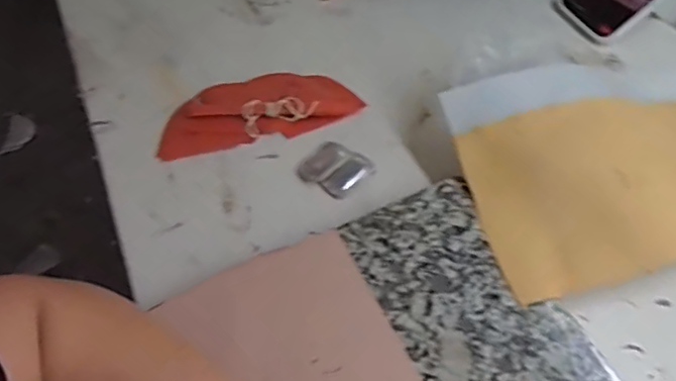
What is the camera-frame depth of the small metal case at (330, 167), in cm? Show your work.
Edges: (296, 173), (373, 168)
Actual span parallel to the image plane ≈ 7.1 cm
Span in pixels = sqrt((373 - 296)^2 + (173 - 168)^2) = 77 px
Focal length ≈ 590 px
Depth = focal length * actual span / span in pixels = 590 * 7.1 / 77 = 54.4 cm
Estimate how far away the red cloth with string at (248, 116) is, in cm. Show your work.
Edges: (158, 145), (366, 106)
Actual span parallel to the image plane ≈ 21.0 cm
Span in pixels = sqrt((366 - 158)^2 + (145 - 106)^2) = 212 px
Depth = focal length * actual span / span in pixels = 590 * 21.0 / 212 = 58.4 cm
